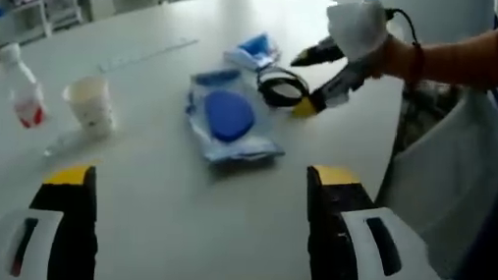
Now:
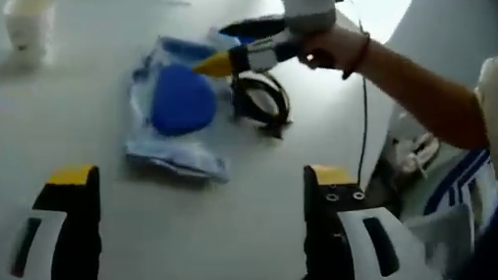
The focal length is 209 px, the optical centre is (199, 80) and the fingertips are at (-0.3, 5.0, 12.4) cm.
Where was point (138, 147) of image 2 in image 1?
[216, 154]
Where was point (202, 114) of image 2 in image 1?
[248, 117]
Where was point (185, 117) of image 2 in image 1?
[237, 124]
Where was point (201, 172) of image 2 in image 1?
[265, 153]
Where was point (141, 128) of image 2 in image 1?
[211, 143]
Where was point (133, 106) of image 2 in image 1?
[197, 131]
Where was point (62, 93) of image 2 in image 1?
[140, 145]
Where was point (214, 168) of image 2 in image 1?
[273, 148]
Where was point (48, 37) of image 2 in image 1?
[110, 108]
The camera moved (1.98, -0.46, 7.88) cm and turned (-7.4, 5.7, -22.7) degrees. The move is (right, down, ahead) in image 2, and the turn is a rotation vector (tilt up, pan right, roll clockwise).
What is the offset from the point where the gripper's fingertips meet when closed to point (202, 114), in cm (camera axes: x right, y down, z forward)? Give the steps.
In image 1: (248, 117)
Lens distortion: too large to triangulate
Depth ≈ 24.0 cm
Right of the camera = (x - centre x) × depth / focal length = (202 - 199) × 24.0 / 209 = 0.3 cm
Down from the camera = (y - centre y) × depth / focal length = (114 - 80) × 24.0 / 209 = 3.9 cm
Offset = (right, down, depth) - fingertips = (0.3, 3.9, 24.0) - (-0.3, 5.0, 12.4) = (0.6, -1.1, 11.6) cm
Between the fingers? no
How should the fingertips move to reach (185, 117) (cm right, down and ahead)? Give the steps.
In image 1: (237, 124)
Lens distortion: small
Corrected for the turn = (237, 124) rotated by (7.4, -5.7, 22.7) degrees = (202, 104)
Parallax in x = 202 - 185 = 17 px
Pixels from centre = 202 - 199 = 3 px
Depth = (focal length × move right - pixels from centre × move ahead) / parallax = (209 × 1.98 - 3 × 7.88) / 17 = (413.82 - 23.64) / 17 = 390.18 / 17 = 23.0 cm
Right of the camera = (x - centre x) × depth / focal length = (185 - 199) × 23.0 / 209 = -1.5 cm
Down from the camera = (y - centre y) × depth / focal length = (117 - 80) × 23.0 / 209 = 4.1 cm
Offset = (right, down, depth) - fingertips = (-1.5, 4.1, 23.0) - (-0.3, 5.0, 12.4) = (-1.2, -0.9, 10.6) cm
Between the fingers? no
